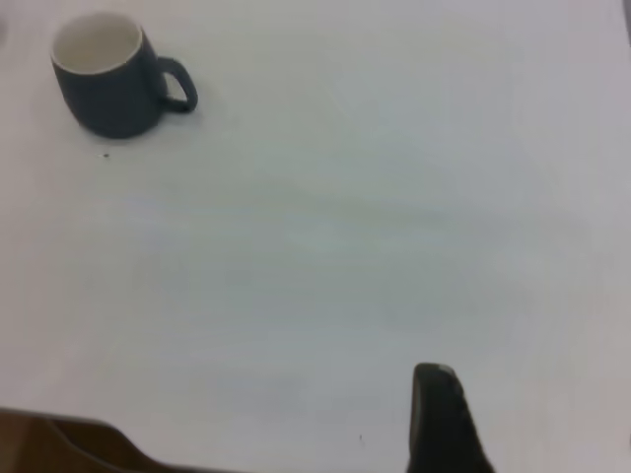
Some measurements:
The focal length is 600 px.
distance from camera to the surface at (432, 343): 0.479 m
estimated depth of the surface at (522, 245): 0.518 m
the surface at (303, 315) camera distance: 0.492 m
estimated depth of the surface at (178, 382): 0.468 m
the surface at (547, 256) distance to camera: 0.512 m
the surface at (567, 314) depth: 0.487 m
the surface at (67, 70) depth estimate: 0.497 m
